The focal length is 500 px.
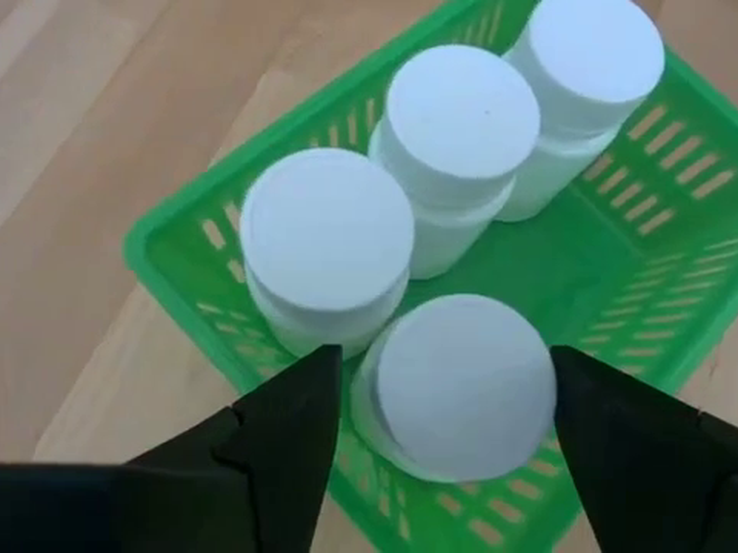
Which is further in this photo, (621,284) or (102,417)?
(621,284)

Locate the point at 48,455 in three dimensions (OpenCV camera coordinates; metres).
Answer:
(-0.095, 0.053, 0.149)

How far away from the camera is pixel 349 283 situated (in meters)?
0.096

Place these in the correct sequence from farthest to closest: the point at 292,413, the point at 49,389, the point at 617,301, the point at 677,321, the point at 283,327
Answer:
1. the point at 617,301
2. the point at 49,389
3. the point at 677,321
4. the point at 283,327
5. the point at 292,413

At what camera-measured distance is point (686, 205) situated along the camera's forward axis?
16.1 centimetres

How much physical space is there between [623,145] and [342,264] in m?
0.121

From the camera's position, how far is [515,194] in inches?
6.13

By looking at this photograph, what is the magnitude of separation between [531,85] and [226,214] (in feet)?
0.267

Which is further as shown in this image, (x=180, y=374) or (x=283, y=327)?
(x=180, y=374)

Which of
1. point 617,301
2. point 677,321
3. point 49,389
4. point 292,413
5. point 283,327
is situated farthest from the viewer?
point 617,301

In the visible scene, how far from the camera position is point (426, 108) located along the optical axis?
109 mm

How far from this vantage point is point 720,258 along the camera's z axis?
143 millimetres

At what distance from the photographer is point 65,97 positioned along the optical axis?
0.605 ft

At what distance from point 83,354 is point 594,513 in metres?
0.150

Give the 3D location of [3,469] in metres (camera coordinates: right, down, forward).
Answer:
(-0.028, 0.015, 0.038)

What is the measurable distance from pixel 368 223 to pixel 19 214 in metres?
0.138

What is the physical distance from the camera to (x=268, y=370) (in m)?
0.113

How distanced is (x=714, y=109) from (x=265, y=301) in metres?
0.137

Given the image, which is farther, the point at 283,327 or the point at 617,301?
the point at 617,301

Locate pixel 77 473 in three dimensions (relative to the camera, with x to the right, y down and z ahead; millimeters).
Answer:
(-22, 15, 37)

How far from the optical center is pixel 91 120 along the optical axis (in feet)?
0.599

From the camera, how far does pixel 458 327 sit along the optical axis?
9.5 cm

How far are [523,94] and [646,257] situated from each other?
0.102 meters
